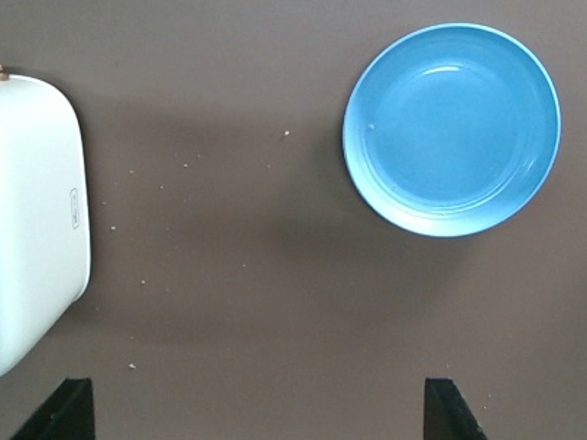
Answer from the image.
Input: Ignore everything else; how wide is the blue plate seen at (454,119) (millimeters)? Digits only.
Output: 197
